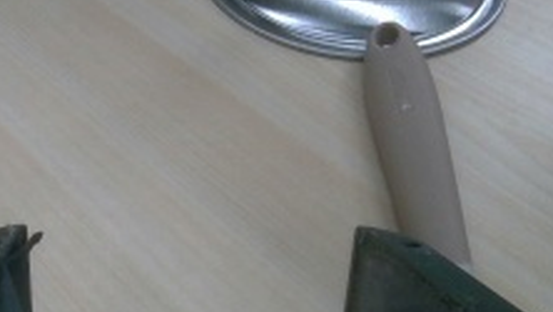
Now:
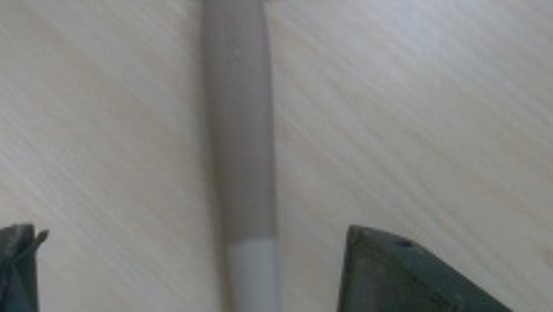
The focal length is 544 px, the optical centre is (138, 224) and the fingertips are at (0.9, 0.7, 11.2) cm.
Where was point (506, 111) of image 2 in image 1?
out of view
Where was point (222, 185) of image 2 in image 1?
[405, 221]
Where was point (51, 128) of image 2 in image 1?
[232, 172]
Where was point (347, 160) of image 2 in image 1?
[528, 198]
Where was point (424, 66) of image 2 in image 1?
out of view
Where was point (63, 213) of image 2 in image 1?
[250, 245]
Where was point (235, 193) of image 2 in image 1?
[419, 226]
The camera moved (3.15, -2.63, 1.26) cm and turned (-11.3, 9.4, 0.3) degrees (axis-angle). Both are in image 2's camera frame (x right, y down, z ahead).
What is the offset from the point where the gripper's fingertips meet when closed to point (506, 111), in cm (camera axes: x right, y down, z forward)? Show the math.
Match in image 1: out of view, so can't triangulate
Depth by eye ~ 21.3 cm
Right of the camera ~ 14.6 cm
Down from the camera ~ -4.5 cm
Offset = (right, down, depth) - fingertips = (14.6, -4.5, 21.3) - (0.9, 0.7, 11.2) = (13.7, -5.2, 10.1) cm
If I closed now, would that point be between the fingertips? no
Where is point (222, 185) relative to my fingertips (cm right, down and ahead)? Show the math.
Match in image 1: (405, 221)
Lens distortion: small
Corrected for the turn = (405, 221) rotated by (11.3, -9.4, -0.3) degrees = (305, 114)
Disparity in x = 305 - 222 = 83 px
Pixels from centre = 305 - 138 = 167 px
Depth = (focal length * move right - pixels from centre * move ahead) / disparity = (544 * 3.15 - 167 * 1.26) / 83 = (1713.6 - 210.42) / 83 = 1503.18 / 83 = 18.1 cm
Right of the camera = (x - centre x) * depth / focal length = (222 - 138) * 18.1 / 544 = 2.8 cm
Down from the camera = (y - centre y) * depth / focal length = (185 - 224) * 18.1 / 544 = -1.3 cm
Offset = (right, down, depth) - fingertips = (2.8, -1.3, 18.1) - (0.9, 0.7, 11.2) = (1.9, -2.0, 6.9) cm
If I closed now, would that point be between the fingertips? no
